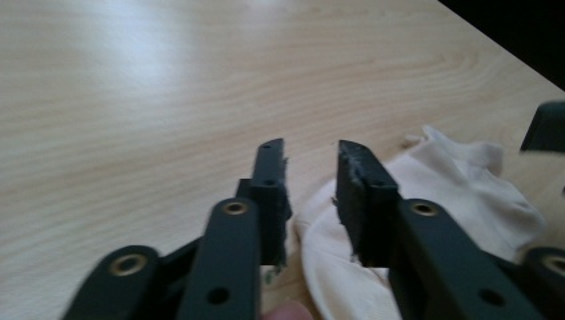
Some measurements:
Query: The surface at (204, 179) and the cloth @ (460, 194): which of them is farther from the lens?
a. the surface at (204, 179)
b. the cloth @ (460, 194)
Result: b. the cloth @ (460, 194)
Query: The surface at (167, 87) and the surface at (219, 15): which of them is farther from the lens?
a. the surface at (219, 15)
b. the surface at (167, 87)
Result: a. the surface at (219, 15)
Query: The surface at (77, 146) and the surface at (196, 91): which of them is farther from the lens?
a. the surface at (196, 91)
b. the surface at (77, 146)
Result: a. the surface at (196, 91)
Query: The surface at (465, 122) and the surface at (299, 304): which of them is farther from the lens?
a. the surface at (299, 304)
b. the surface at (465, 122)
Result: b. the surface at (465, 122)
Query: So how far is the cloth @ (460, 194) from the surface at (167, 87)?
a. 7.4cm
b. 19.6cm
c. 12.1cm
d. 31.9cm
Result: b. 19.6cm
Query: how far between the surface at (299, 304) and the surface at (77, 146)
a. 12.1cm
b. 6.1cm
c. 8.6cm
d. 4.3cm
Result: a. 12.1cm
